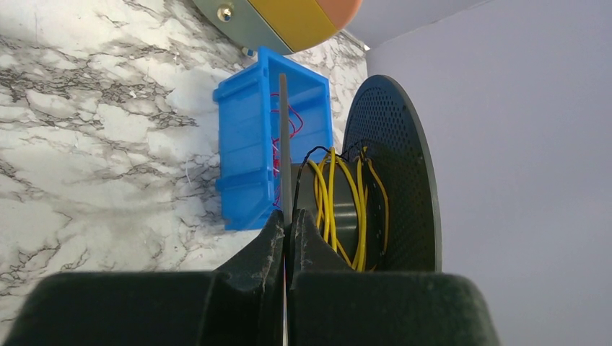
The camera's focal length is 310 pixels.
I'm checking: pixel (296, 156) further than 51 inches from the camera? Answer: No
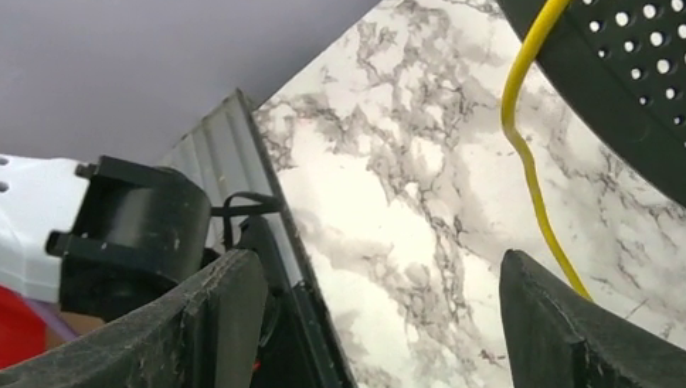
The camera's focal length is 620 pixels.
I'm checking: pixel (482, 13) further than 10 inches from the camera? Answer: Yes
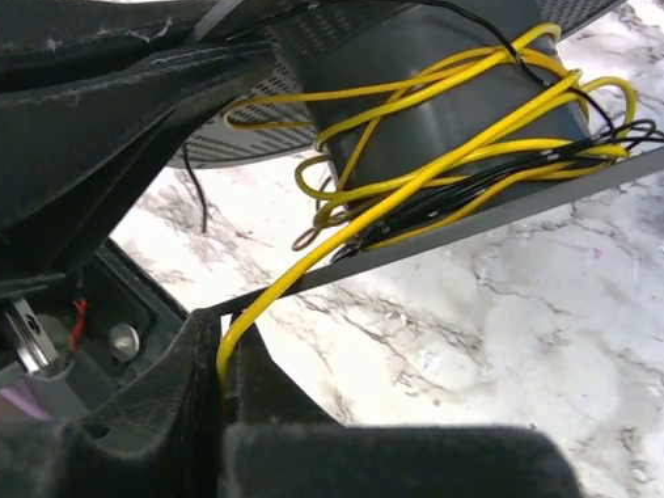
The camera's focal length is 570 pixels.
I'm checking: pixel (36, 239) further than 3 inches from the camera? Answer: Yes
